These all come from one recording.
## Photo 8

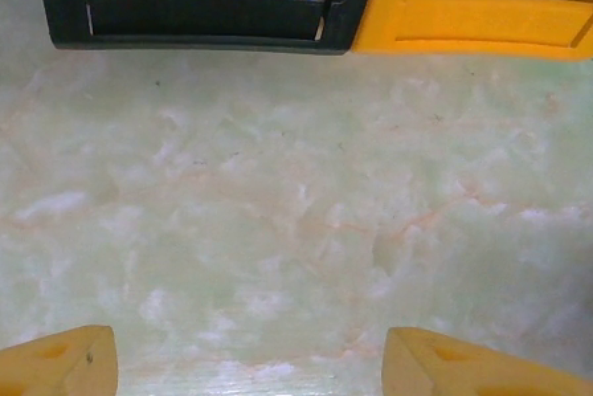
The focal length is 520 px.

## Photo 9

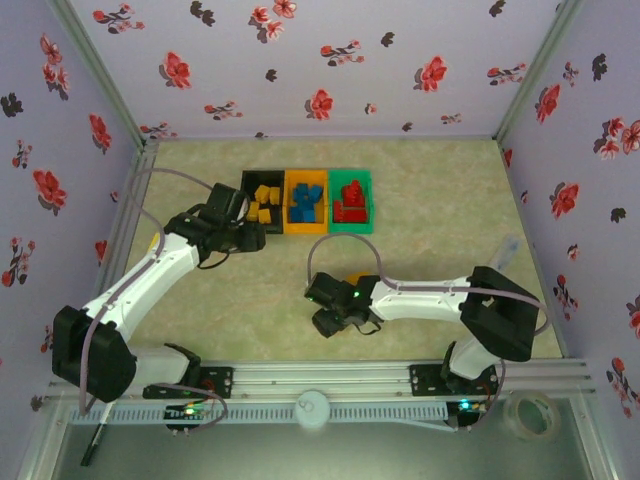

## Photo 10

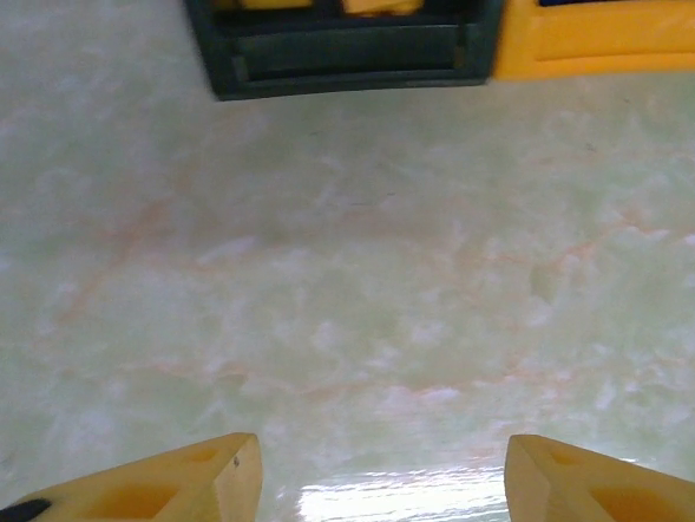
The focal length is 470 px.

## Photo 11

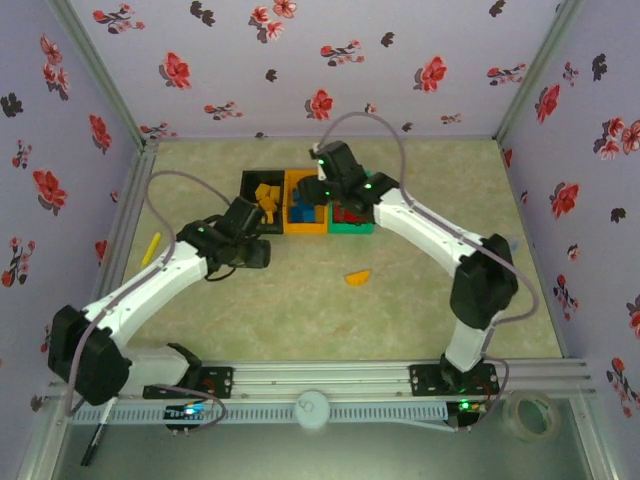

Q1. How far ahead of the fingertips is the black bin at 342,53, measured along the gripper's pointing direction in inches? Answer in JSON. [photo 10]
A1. {"result_in": 5.5}

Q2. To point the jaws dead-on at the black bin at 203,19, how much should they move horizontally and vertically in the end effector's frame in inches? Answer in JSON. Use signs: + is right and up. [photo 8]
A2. {"right_in": -0.8, "up_in": 0.8}

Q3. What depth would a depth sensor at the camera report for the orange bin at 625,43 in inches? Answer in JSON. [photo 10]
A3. {"result_in": 7.6}

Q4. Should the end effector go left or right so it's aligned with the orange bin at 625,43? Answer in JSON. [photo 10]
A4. {"result": "right"}

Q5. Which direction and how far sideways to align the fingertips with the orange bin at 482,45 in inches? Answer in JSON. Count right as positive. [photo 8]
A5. {"right_in": 4.0}

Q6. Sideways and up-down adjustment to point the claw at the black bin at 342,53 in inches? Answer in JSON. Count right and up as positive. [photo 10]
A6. {"right_in": -0.7, "up_in": 2.5}

